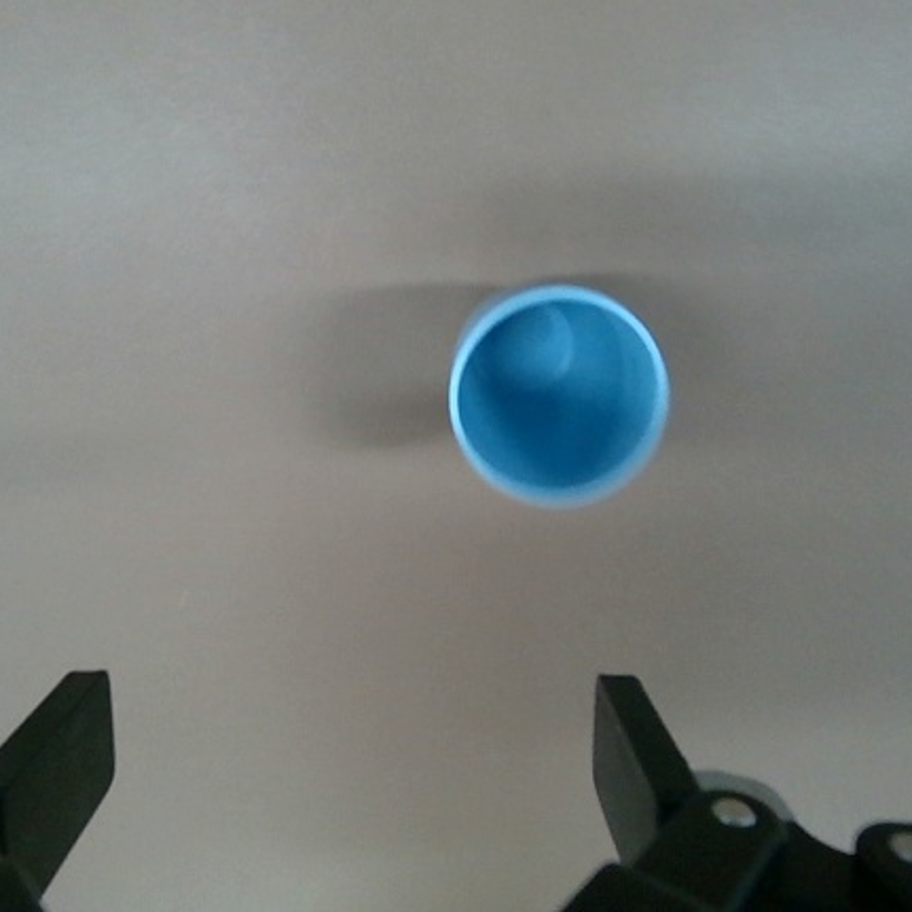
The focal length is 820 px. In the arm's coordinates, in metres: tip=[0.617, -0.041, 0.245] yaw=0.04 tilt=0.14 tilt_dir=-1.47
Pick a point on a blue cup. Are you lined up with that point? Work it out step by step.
Blue cup: pixel (559, 388)
Spot straight below the gripper: (378, 426)
Offset right in the image ≈ 0.086 m
Offset up in the image ≈ 0.020 m
Image right, in the arm's axes = (cos(yaw), sin(yaw)) = (cos(0.04), sin(0.04)) = (0.999, 0.040)
Image up, in the arm's axes = (-sin(yaw), cos(yaw)) = (-0.040, 0.999)
Move = offset right · image right + offset up · image up = 0.086 · (0.999, 0.040) + 0.020 · (-0.040, 0.999) = (0.085, 0.023) m
New position = tip + move = (0.617, -0.041) + (0.085, 0.023) = (0.702, -0.018) m
Length of the move = √(0.085² + 0.023²) = 0.088 m
Lined up (within 0.02 m)? 0.088 ≥ 0.02, so no
